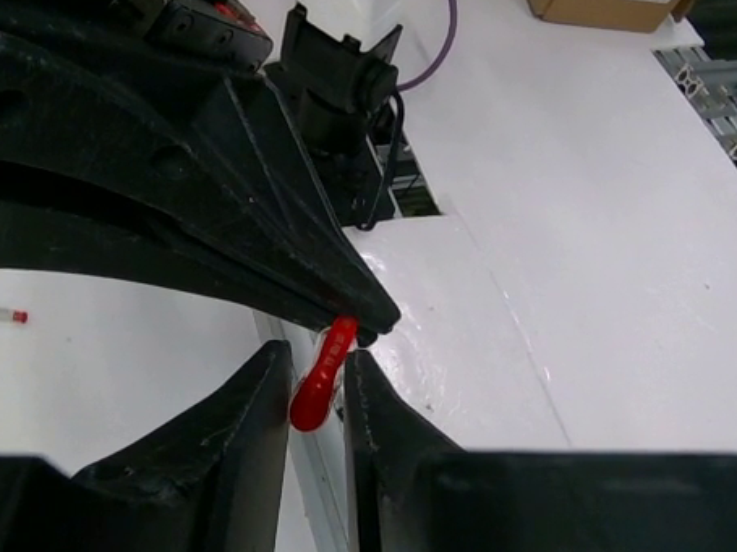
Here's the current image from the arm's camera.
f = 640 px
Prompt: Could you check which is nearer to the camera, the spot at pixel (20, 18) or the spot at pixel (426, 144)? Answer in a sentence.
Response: The closer one is the spot at pixel (20, 18).

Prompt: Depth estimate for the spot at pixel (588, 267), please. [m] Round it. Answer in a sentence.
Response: It's about 0.61 metres away.

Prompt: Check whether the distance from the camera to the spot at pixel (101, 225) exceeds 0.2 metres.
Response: No.

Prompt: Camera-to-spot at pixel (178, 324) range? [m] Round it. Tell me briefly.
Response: Roughly 0.48 metres.

